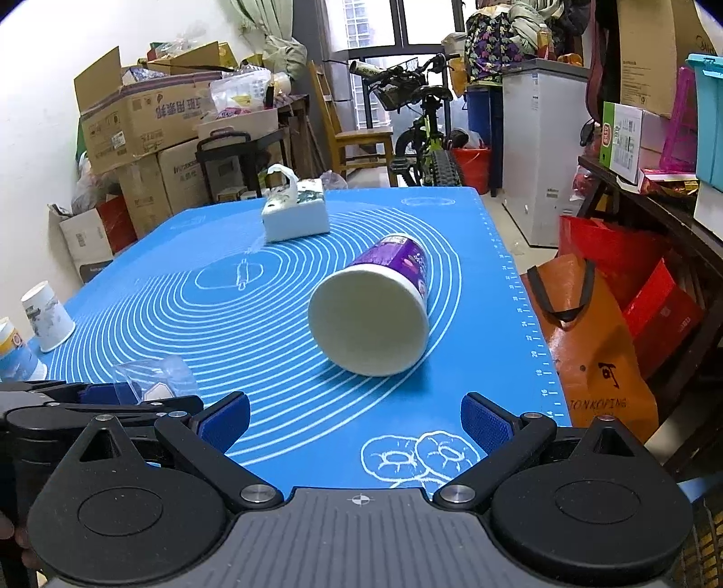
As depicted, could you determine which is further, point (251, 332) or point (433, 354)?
point (251, 332)

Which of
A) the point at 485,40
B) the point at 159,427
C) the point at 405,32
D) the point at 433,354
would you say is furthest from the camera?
the point at 405,32

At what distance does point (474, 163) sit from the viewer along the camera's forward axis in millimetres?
1805

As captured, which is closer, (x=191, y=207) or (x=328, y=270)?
(x=328, y=270)

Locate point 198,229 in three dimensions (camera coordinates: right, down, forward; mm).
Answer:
(-307, -171, 579)

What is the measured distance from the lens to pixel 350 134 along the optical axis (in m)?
1.780

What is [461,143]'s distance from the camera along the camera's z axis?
5.927ft

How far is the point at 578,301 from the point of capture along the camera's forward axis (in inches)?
21.83

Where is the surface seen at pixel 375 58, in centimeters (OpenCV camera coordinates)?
(13.7, -228.0, 231.5)

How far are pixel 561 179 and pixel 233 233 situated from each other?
1.242 meters

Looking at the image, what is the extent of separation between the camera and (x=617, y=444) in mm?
67

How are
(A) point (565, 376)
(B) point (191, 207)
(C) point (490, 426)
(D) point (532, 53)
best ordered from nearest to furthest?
(C) point (490, 426)
(A) point (565, 376)
(B) point (191, 207)
(D) point (532, 53)

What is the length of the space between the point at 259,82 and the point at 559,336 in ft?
3.370

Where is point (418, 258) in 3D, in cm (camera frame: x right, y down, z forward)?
(4.7, -4.8, 26.5)

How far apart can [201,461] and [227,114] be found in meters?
1.013

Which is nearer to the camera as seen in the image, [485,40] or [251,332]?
[251,332]

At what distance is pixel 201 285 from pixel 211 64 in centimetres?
107.2

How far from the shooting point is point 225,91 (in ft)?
2.580

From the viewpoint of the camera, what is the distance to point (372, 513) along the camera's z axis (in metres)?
0.052

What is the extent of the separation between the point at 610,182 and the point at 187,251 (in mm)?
1056

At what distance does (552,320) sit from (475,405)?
1.774ft

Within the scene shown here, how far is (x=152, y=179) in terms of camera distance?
2.678 feet

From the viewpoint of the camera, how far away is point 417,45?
217.2 centimetres
